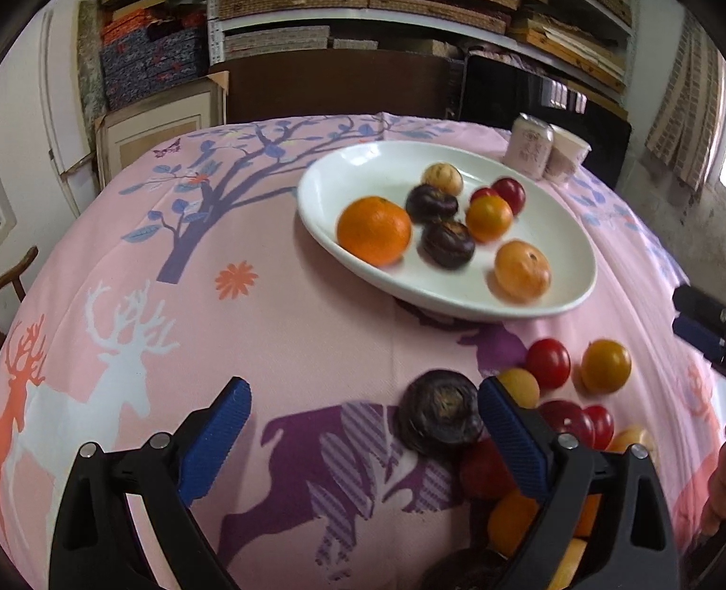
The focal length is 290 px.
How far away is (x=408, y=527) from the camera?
0.320 feet

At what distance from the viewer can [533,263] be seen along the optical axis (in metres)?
0.16

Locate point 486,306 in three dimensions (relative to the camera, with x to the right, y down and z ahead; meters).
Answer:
(0.060, 0.005, 0.134)

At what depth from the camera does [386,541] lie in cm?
9.3

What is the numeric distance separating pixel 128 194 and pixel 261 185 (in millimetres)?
203

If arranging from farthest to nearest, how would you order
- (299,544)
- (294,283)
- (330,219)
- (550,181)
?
(550,181), (330,219), (294,283), (299,544)

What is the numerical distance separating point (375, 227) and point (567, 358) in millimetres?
136

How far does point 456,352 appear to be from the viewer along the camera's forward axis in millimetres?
160

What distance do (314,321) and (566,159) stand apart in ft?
1.39

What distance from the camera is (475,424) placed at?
4.44 inches

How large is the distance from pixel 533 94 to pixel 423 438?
2.88 meters

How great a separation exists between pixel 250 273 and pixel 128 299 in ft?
0.34

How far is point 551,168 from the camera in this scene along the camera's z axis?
0.35m

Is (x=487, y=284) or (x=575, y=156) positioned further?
(x=575, y=156)

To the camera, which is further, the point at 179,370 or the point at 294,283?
the point at 294,283

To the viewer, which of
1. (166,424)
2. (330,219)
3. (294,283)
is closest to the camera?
(166,424)

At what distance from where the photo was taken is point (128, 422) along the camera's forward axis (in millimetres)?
112

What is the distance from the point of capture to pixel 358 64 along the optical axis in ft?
2.62

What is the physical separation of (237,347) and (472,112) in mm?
2812

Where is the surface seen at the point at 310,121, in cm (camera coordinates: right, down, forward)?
(-8.9, -29.6, 42.8)

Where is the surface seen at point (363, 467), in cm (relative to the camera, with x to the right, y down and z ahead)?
(0.0, 7.9, 11.7)

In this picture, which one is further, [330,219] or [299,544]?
[330,219]

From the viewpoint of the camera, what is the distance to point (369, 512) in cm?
10.3
